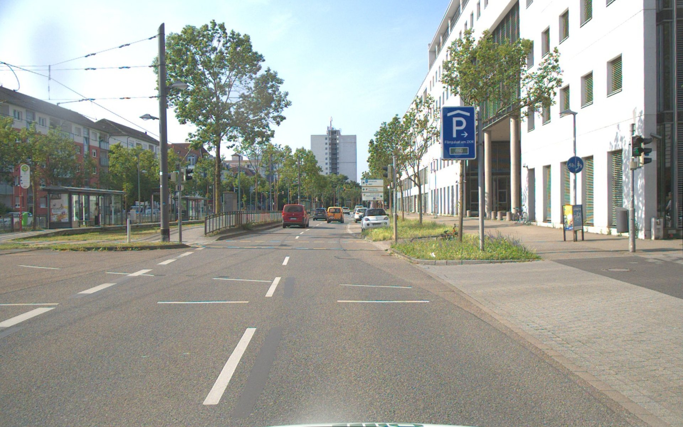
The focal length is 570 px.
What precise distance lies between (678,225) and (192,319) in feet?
61.0

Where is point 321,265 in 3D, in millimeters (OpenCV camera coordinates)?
(-734, 1490, 16116)

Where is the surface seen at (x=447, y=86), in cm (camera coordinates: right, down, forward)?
(361, -422, 2061)

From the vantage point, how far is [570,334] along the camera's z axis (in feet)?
23.7

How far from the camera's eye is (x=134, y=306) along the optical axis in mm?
9153

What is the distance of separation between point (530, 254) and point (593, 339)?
30.7 feet

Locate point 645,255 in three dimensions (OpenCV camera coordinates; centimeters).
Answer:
(790, 115, 1522)

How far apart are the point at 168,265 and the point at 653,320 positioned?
12091 mm

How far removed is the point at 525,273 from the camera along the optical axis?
13.3 metres

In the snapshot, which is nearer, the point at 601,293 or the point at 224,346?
the point at 224,346

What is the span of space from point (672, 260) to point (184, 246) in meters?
16.7

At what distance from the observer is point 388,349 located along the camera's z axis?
629cm

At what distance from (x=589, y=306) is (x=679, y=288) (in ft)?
7.32

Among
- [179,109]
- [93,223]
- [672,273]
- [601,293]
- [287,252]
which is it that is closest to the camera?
[601,293]

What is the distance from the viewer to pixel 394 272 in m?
14.6

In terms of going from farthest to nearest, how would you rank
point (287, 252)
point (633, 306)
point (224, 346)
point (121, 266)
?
point (287, 252) > point (121, 266) > point (633, 306) > point (224, 346)

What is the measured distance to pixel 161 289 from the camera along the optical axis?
11.1 m

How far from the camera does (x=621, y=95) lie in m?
22.0

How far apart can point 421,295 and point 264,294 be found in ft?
9.51

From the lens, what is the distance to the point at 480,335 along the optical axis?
7.09 m

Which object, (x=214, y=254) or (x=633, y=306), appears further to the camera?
(x=214, y=254)

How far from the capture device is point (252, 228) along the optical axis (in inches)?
1479

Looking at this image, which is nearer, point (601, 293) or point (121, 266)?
point (601, 293)
